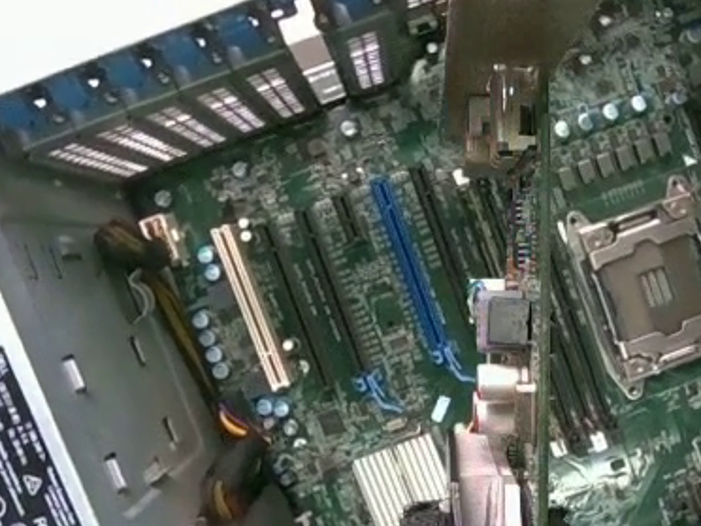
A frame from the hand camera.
Could you estimate how far the CPU socket seen at column 652, row 281 is from the camera? Answer in centimetres. A rough figure will do. Leave out the unit.
Answer: 37
Need depth of the surface at column 202, row 144 from the camera. Answer in centimetres. A rough figure will do. Leave out the unit.
Answer: 37
Depth estimate for the surface at column 581, row 189, please. Answer in centimetres. A rough figure will do. Leave out the unit.
Answer: 37
How much more remote from the camera is the surface at column 611, row 34 than the surface at column 138, row 136? Answer in centimetres. A rough figure will do. Leave out the unit.
Answer: 5
Tell me the distance between the CPU socket seen at column 652, row 281 and the surface at column 613, row 364. Answer in centimetres. A rough figure will do. Leave out the unit.
Answer: 5
